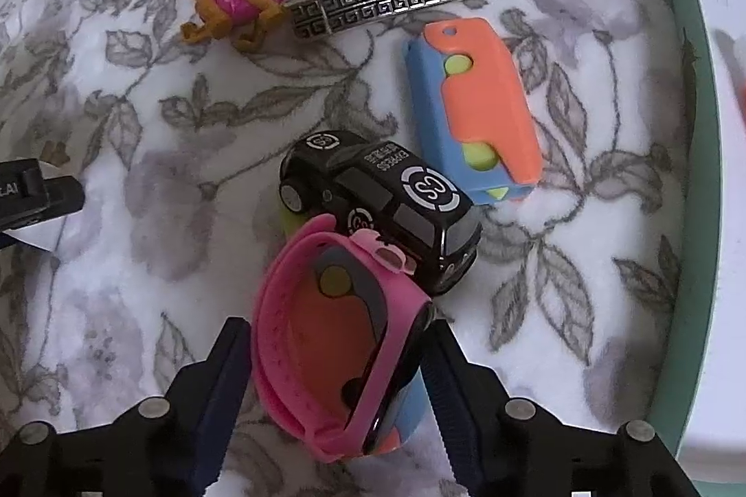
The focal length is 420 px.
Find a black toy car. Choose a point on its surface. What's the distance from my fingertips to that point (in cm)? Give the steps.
Where the fingertips would meet: pixel (335, 333), depth ≈ 12.9 cm
Black toy car: pixel (376, 187), depth ≈ 12.3 cm
Ahead = object depth - fingertip depth = 12.3 - 12.9 = -0.6 cm
Right of the fingertips ≈ 1.2 cm
Down from the fingertips ≈ -4.5 cm
Distance = √(ahead² + right² + down²) = √((-0.6)² + 1.2² + (-4.5)²) = 4.7 cm
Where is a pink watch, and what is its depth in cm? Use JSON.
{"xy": [341, 316], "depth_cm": 12.7}
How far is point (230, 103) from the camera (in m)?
0.184
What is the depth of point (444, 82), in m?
0.141
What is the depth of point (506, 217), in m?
0.143
